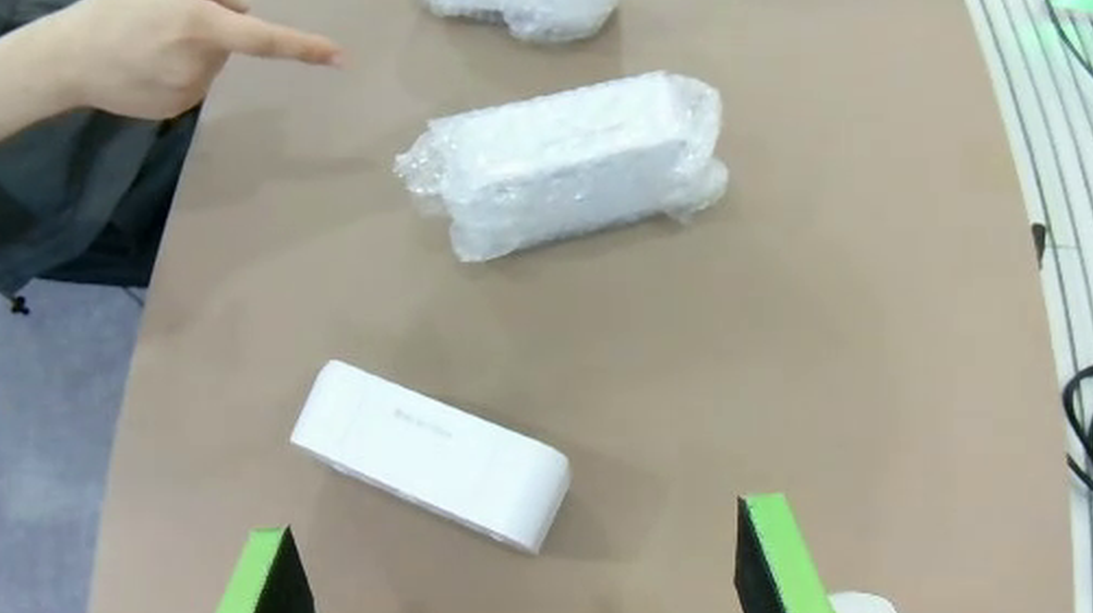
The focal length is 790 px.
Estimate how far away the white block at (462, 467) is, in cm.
39.2
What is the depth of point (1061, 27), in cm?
64.6
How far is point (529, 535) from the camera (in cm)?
35.8
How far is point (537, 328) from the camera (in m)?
0.466
